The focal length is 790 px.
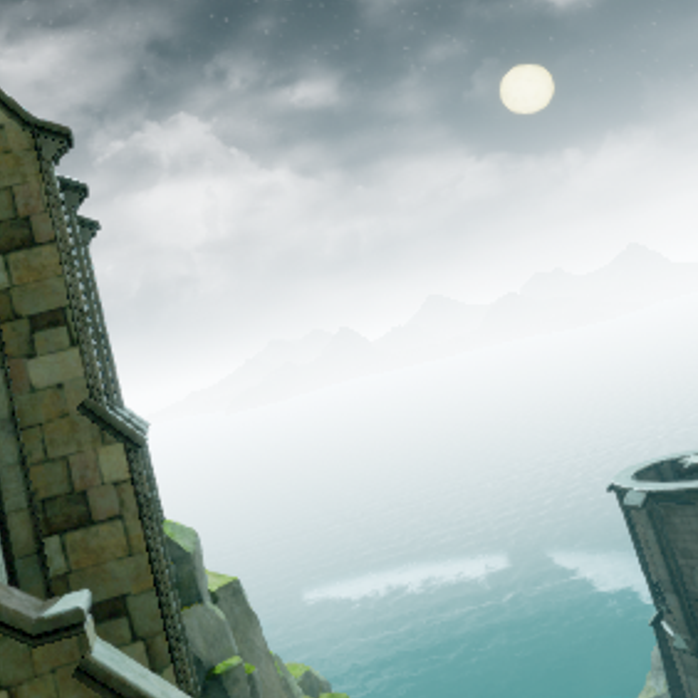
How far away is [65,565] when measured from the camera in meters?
14.5

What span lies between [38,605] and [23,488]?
391 cm

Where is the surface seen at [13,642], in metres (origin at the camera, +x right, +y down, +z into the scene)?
(-4.42, 3.74, 10.34)

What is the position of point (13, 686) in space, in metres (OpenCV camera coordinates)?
(-4.38, 4.26, 10.32)

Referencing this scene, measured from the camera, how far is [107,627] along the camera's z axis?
14.6 m

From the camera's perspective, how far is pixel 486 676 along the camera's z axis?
8581 cm

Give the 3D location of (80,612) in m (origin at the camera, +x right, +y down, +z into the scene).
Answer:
(-3.55, 3.33, 10.39)

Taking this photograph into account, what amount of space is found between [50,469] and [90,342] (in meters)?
2.43

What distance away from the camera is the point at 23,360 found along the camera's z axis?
568 inches

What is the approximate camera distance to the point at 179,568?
22.6m

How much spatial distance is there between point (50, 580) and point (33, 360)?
396cm

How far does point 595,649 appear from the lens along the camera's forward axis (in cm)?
8383

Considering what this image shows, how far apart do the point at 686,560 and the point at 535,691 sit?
44162 millimetres

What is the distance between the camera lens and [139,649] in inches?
581

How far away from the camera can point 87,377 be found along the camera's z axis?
14651 millimetres

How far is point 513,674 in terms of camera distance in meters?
84.3

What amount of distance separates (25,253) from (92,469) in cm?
431
